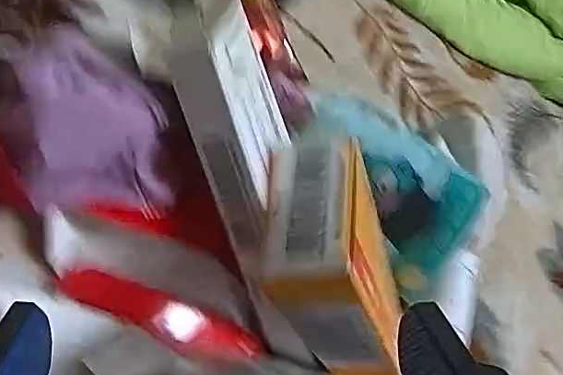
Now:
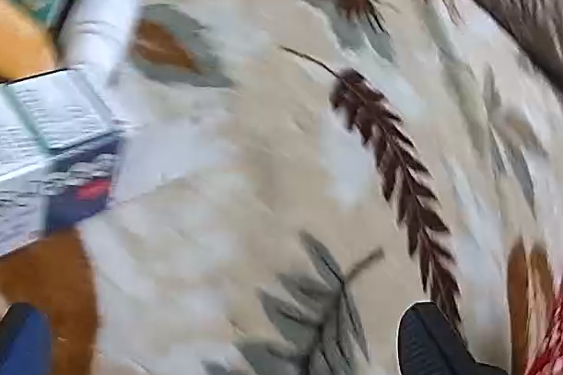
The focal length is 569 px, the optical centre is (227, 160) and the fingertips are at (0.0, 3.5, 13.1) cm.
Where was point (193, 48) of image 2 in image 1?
[488, 346]
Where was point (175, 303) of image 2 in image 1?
out of view
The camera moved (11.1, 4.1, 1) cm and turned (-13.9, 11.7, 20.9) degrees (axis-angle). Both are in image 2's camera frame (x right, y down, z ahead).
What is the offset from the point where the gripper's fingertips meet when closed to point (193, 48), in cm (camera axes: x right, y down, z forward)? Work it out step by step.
Match in image 1: (488, 346)
Lens distortion: too large to triangulate
Estimated depth ~ 28.8 cm
Right of the camera = (x - centre x) * depth / focal length = (193 - 227) * 28.8 / 569 = -1.7 cm
Down from the camera = (y - centre y) * depth / focal length = (48 - 160) * 28.8 / 569 = -5.7 cm
From the fingertips = (right, down, depth) - fingertips = (-1.7, -5.7, 28.8) - (0.0, 3.5, 13.1) = (-1.7, -9.2, 15.7) cm
Between the fingers? no
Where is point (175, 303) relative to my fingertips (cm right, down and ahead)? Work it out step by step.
Match in image 1: out of view, so can't triangulate
Estimated depth ~ 19.2 cm
Right of the camera ~ -1.8 cm
Down from the camera ~ 5.0 cm
From the fingertips = (right, down, depth) - fingertips = (-1.8, 5.0, 19.2) - (0.0, 3.5, 13.1) = (-1.8, 1.5, 6.1) cm
Between the fingers? no
